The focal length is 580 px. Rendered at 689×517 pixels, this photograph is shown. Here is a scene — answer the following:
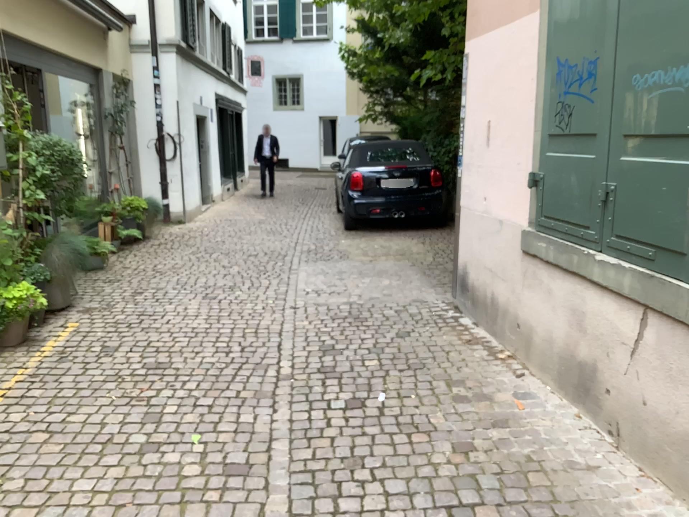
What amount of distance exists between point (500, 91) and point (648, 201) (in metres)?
1.74

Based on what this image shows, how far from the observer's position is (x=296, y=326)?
15.3 feet

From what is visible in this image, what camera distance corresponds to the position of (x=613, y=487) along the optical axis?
2.45 metres

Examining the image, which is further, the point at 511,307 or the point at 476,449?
the point at 511,307

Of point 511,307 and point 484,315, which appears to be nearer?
point 511,307

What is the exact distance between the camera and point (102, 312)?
4.89 metres

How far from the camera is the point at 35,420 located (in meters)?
3.05

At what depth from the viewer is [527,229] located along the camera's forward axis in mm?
3615

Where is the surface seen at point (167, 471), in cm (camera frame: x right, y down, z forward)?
(-78, 96, 262)

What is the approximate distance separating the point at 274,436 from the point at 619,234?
6.34 ft

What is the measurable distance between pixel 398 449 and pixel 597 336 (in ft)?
3.72

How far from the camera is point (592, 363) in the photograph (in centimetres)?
293

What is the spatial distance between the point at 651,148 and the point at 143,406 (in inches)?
113

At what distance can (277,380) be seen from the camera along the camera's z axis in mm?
3639

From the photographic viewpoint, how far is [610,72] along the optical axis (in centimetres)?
270

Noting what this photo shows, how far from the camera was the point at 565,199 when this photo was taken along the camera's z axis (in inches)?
124

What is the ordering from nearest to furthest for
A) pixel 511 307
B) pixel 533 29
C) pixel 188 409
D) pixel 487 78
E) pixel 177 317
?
pixel 188 409, pixel 533 29, pixel 511 307, pixel 487 78, pixel 177 317

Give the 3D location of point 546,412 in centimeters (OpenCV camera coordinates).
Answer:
(112, 82, 312)

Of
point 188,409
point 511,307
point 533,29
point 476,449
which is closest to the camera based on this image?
point 476,449

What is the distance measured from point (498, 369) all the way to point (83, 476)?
96.1 inches

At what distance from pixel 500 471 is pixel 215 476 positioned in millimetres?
1273

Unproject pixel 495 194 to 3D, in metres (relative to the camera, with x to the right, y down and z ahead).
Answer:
(1.11, -0.46, 4.11)

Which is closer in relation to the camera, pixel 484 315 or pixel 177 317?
pixel 484 315
